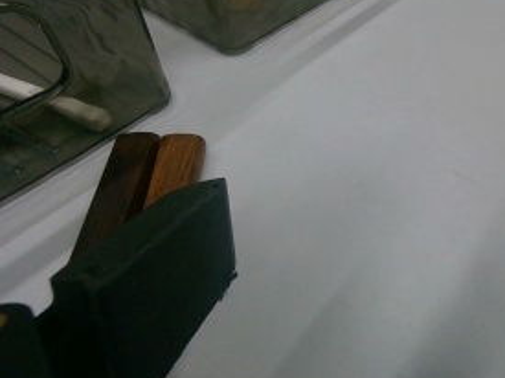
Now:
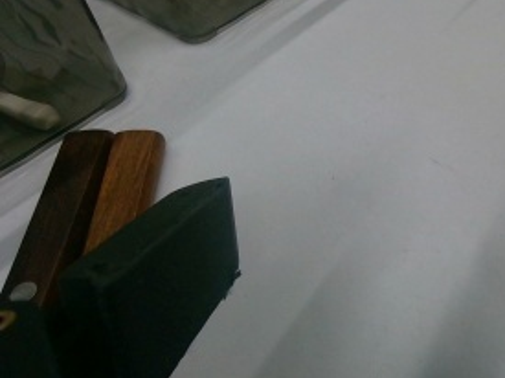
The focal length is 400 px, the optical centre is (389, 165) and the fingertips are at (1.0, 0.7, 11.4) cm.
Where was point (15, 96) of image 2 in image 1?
[75, 100]
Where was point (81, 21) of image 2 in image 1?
[137, 34]
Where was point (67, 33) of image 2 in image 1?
[122, 45]
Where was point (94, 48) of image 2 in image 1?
[146, 59]
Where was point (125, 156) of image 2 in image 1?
[171, 158]
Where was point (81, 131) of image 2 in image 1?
[130, 133]
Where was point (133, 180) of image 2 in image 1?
[178, 180]
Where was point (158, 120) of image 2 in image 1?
[199, 125]
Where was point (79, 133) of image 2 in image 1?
[129, 134]
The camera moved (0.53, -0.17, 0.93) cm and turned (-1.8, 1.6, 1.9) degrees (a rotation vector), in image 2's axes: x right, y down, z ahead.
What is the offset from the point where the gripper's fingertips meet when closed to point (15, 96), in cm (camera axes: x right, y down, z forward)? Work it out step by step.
Match in image 1: (75, 100)
Lens distortion: small
Corrected for the turn = (75, 100) rotated by (1.8, -1.6, -1.9) degrees = (53, 96)
Disparity in x = 53 - 15 = 38 px
Pixels from centre = 53 - 389 = -336 px
Depth = (focal length × move right - pixels from centre × move ahead) / disparity = (400 × 0.53 - (-336) × 0.93) / 38 = (212 - (-312.48)) / 38 = 524.48 / 38 = 13.8 cm
Right of the camera = (x - centre x) × depth / focal length = (15 - 389) × 13.8 / 400 = -12.9 cm
Down from the camera = (y - centre y) × depth / focal length = (96 - 165) × 13.8 / 400 = -2.4 cm
From the fingertips = (right, down, depth) - fingertips = (-12.9, -2.4, 13.8) - (1.0, 0.7, 11.4) = (-13.9, -3.1, 2.4) cm
Would closing now pinch that exact spot? no
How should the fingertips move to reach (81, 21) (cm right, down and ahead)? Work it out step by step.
Match in image 1: (137, 34)
Lens distortion: small
Corrected for the turn = (137, 34) rotated by (1.8, -1.6, -1.9) degrees = (114, 26)
Disparity in x = 114 - 81 = 33 px
Pixels from centre = 114 - 389 = -275 px
Depth = (focal length × move right - pixels from centre × move ahead) / disparity = (400 × 0.53 - (-275) × 0.93) / 33 = (212 - (-255.75)) / 33 = 467.75 / 33 = 14.2 cm
Right of the camera ≈ -11.1 cm
Down from the camera ≈ -5.2 cm
From the fingertips = (right, down, depth) - fingertips = (-11.1, -5.2, 14.2) - (1.0, 0.7, 11.4) = (-12.1, -5.9, 2.8) cm
Would closing now pinch that exact spot? no
